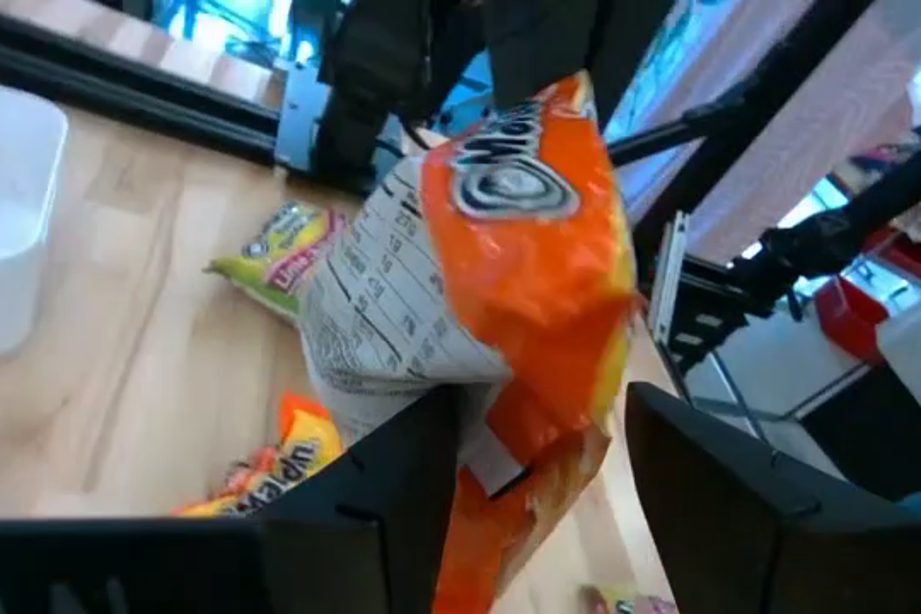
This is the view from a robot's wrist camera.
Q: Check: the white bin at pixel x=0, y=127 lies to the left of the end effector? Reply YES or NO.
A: YES
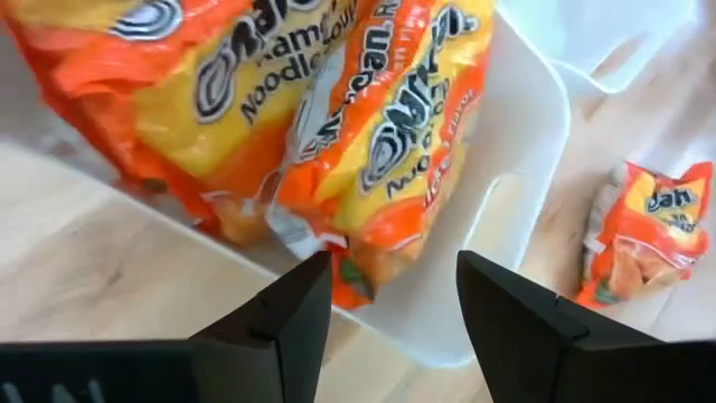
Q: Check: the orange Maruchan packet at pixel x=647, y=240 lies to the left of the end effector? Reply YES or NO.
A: NO
